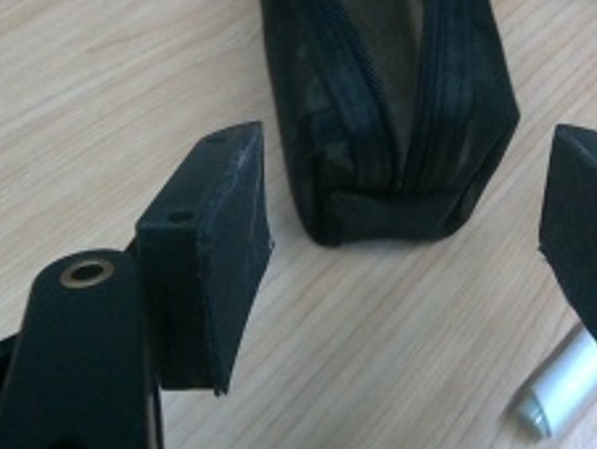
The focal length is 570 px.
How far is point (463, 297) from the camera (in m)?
0.183
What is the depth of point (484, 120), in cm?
14.9
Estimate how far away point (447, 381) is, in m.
0.168
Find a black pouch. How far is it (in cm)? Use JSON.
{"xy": [347, 19], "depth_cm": 16.9}
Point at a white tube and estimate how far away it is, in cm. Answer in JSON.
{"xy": [574, 376], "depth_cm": 16.0}
